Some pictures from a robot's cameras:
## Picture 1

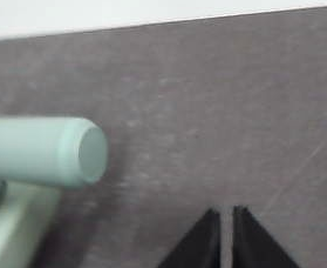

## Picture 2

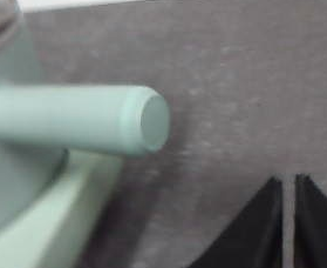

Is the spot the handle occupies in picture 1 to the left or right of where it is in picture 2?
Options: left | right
left
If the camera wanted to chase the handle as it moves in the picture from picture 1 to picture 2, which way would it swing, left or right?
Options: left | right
right
